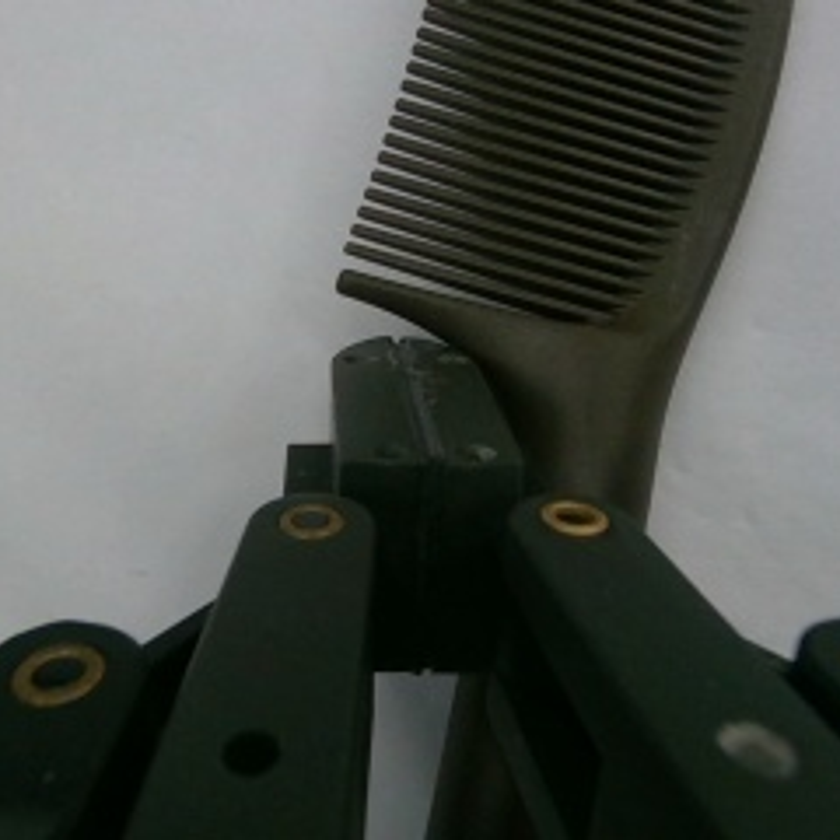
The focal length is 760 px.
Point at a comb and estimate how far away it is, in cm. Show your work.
Position in the image: (561, 180)
Edge pixels: (378, 156), (716, 262)
Size in pixels = √((716 − 378)² + (262 − 156)²) = 354 px
True size ≈ 4.7 cm
Depth = focal length × true size / size in pixels = 760 × 4.7 / 354 = 10.1 cm
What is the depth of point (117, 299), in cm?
12.4
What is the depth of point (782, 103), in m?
0.107
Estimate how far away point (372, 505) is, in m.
0.077
